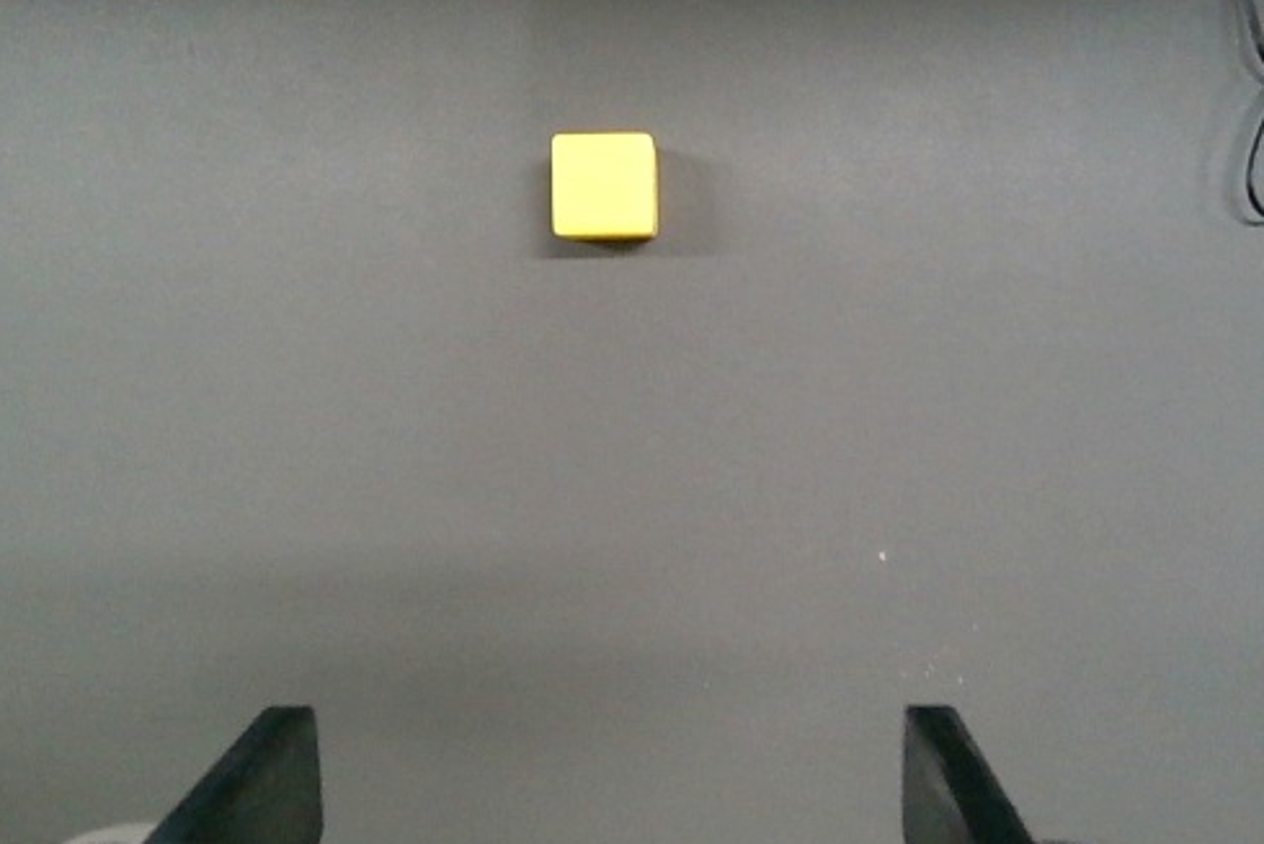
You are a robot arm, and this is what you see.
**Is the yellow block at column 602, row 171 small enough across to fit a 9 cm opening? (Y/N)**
Y

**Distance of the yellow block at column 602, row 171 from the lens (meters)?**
Its depth is about 0.496 m.

